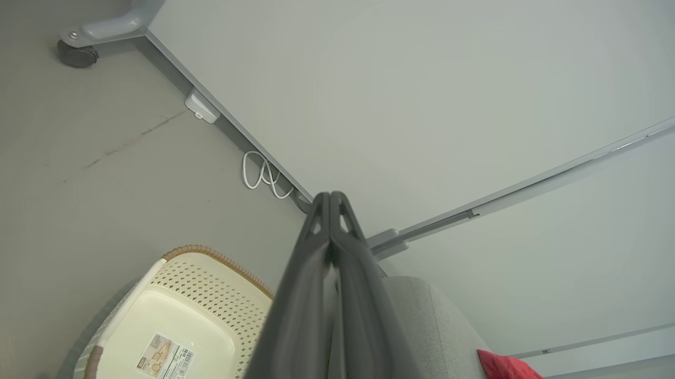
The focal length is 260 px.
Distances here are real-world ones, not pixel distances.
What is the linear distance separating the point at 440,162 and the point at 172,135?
2.363 ft

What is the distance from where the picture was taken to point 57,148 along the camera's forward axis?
1.380 ft

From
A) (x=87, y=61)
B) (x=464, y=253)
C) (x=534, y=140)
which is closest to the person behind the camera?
(x=87, y=61)

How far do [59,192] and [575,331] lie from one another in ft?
6.29

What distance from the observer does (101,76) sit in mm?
541

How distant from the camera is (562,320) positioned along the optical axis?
3.726 ft

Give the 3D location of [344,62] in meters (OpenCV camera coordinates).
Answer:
(0.016, -0.286, 0.615)

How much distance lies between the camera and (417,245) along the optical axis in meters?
0.96

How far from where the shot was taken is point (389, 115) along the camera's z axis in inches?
26.80

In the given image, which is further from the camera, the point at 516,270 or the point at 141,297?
the point at 516,270

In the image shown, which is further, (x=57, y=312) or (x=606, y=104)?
(x=606, y=104)

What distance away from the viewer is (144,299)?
0.42m

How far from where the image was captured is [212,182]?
2.171 feet

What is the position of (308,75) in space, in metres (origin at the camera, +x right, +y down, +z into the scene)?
(-0.074, -0.267, 0.640)

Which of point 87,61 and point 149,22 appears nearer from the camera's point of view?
point 87,61

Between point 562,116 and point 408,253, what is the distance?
0.65 meters

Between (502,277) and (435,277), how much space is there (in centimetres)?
25.8

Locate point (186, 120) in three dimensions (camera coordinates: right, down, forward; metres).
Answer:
(-0.406, -0.165, 0.683)

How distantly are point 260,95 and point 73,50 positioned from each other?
38.0 cm

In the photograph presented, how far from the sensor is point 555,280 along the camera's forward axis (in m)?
0.99

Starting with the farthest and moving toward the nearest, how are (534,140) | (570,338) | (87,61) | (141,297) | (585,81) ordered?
1. (570,338)
2. (534,140)
3. (585,81)
4. (87,61)
5. (141,297)

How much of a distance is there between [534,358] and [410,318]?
4.204 feet

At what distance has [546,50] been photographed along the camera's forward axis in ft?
1.83
